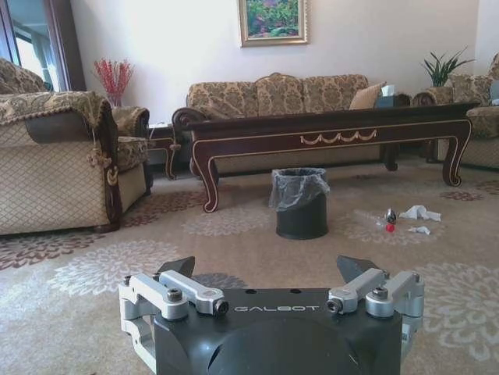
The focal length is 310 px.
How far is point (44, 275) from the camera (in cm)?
108.1
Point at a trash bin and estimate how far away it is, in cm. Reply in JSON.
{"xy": [300, 189], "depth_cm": 119.2}
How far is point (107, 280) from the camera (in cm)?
100.7
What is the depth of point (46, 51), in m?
2.97
